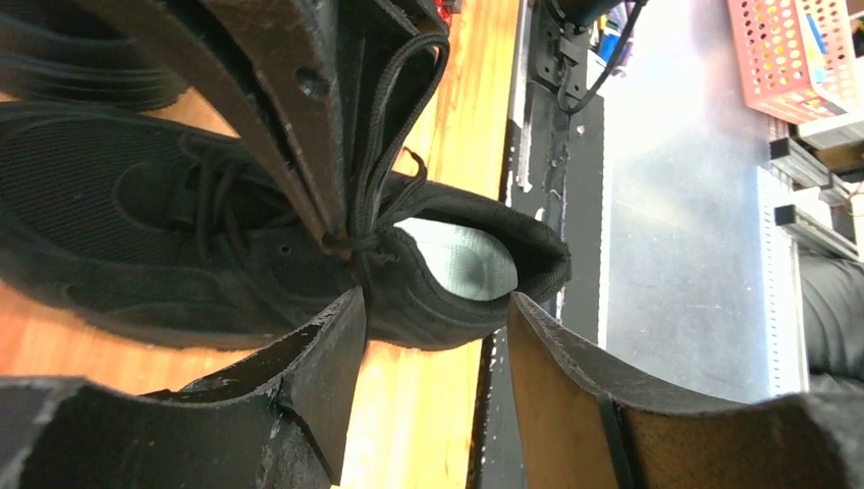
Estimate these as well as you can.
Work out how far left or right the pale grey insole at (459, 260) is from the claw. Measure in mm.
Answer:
right by 12 millimetres
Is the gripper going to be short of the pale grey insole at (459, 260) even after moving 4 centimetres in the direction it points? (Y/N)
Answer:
Y
